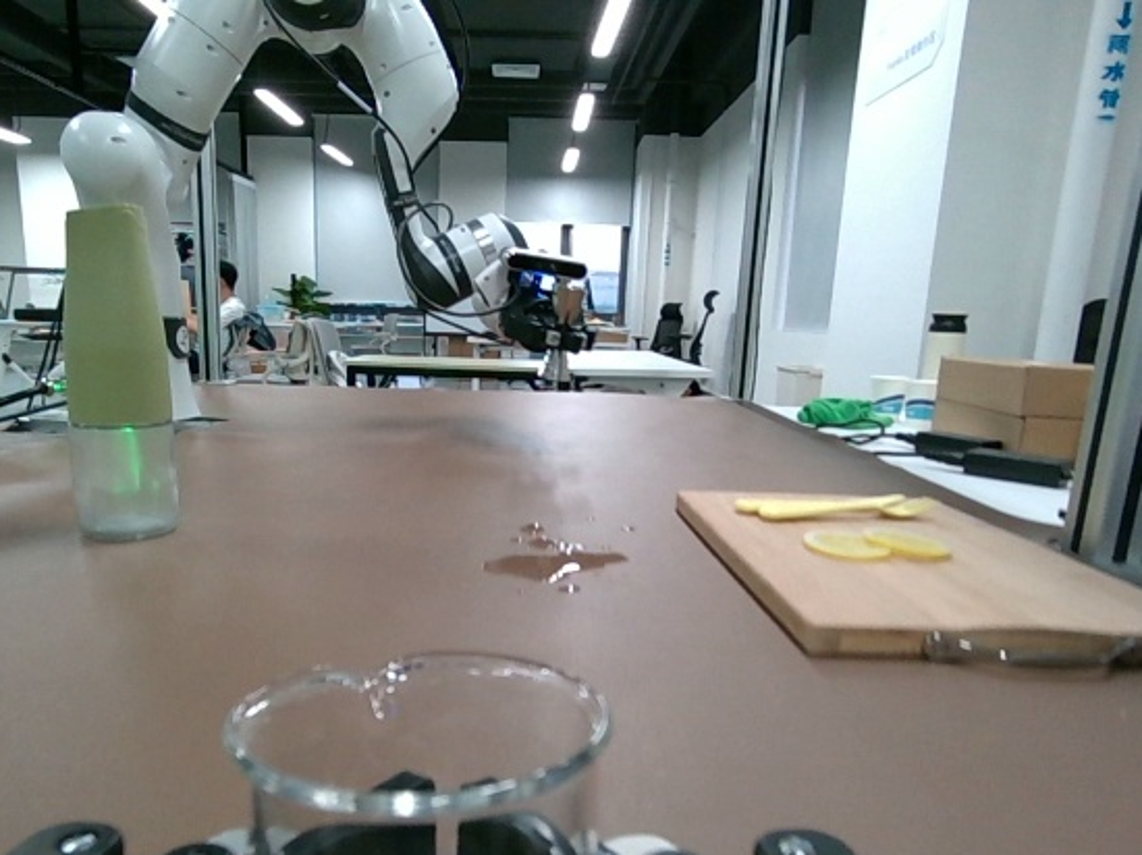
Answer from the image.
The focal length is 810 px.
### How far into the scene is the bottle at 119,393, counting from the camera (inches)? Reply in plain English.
The camera is separated from the bottle at 119,393 by 22.1 in.

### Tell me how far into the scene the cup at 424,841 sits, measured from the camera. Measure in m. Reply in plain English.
From the viewpoint of this photo, the cup at 424,841 is 0.117 m away.

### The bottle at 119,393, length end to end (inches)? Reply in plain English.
Measured end to end, the bottle at 119,393 is approximately 9.1 in.

